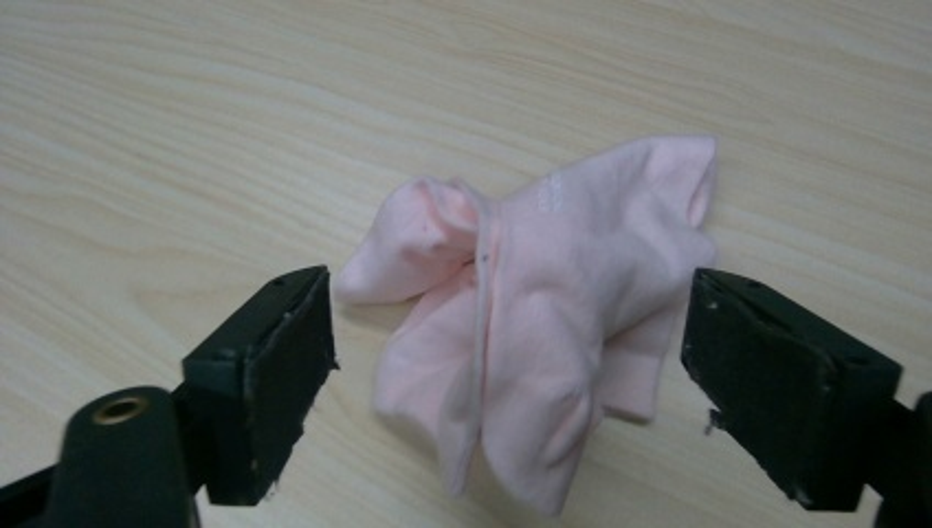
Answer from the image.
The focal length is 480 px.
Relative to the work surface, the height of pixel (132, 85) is 0 mm.
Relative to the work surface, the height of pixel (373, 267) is 24 mm.
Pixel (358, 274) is 20 mm above the work surface.
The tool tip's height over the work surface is 73 mm.
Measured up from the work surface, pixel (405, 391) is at 17 mm.
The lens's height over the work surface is 180 mm.
